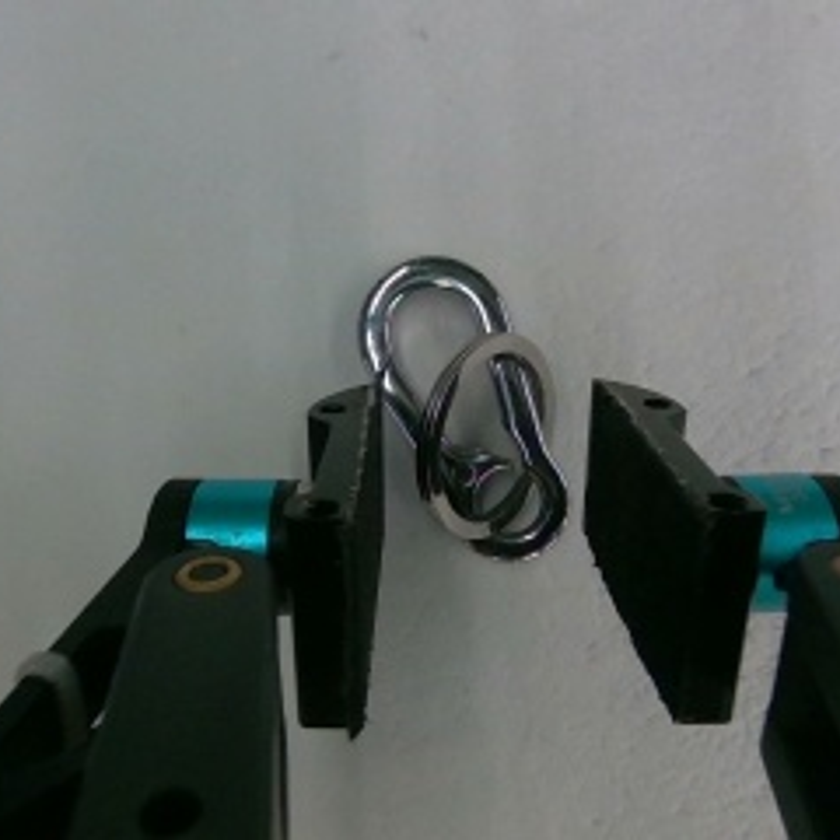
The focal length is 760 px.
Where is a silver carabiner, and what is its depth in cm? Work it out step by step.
Position in the image: (456, 467)
Opposite edges: (412, 260), (534, 550)
Size in the image = sqrt((534 - 412)^2 + (550 - 260)^2) = 315 px
Actual size: about 5.1 cm
Depth = focal length * actual size / size in the image = 760 * 5.1 / 315 = 12.3 cm
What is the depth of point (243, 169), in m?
0.124
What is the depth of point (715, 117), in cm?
12.5
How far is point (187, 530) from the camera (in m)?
0.079
